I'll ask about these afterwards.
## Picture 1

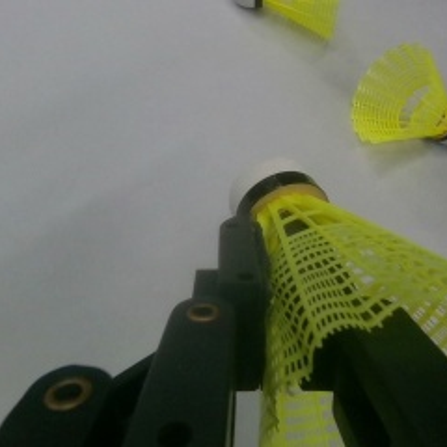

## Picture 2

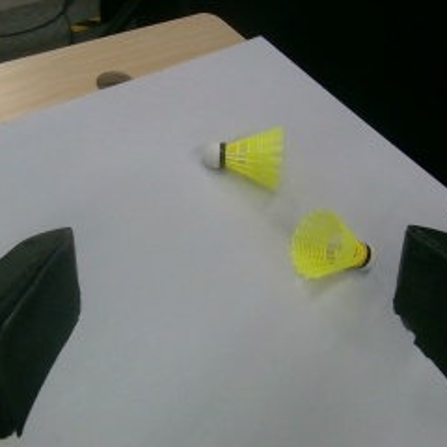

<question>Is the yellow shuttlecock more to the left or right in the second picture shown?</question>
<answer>right</answer>
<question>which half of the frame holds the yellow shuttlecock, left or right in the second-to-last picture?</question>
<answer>right</answer>
